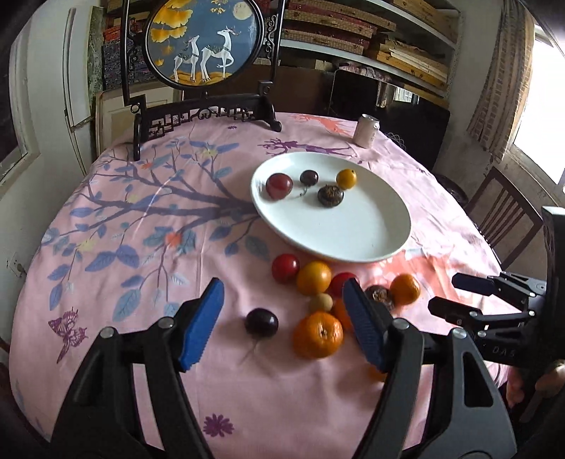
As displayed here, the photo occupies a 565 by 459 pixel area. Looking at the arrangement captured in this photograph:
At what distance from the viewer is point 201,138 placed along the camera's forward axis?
463mm

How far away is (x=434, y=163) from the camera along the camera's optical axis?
1.340 meters

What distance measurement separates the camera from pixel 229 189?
0.338 m

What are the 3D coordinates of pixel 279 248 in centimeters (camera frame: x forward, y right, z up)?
(26.9, -0.4, -3.0)

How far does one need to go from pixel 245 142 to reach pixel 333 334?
42.9 centimetres

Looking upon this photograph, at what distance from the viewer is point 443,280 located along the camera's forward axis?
256mm

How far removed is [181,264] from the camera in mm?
230

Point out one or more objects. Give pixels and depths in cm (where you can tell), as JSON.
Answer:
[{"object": "dark cherry", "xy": [261, 322], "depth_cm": 17.8}, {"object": "white plate", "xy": [353, 244], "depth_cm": 28.4}, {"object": "framed deer screen", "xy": [203, 42]}, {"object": "drink can", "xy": [367, 131], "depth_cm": 53.1}]

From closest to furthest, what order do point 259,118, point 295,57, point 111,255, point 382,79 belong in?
point 111,255 < point 259,118 < point 295,57 < point 382,79

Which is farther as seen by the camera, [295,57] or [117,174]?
[295,57]

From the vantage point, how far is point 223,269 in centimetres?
23.4

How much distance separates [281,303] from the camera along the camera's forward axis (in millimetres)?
216

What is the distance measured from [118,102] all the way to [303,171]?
131.6 cm

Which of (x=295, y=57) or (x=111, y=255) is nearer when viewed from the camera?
(x=111, y=255)

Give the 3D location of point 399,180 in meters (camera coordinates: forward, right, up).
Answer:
(0.448, 0.273, 0.101)

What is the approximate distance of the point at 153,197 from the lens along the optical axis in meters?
0.308

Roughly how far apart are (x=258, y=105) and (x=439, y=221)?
549 millimetres

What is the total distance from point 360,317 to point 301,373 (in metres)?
0.119
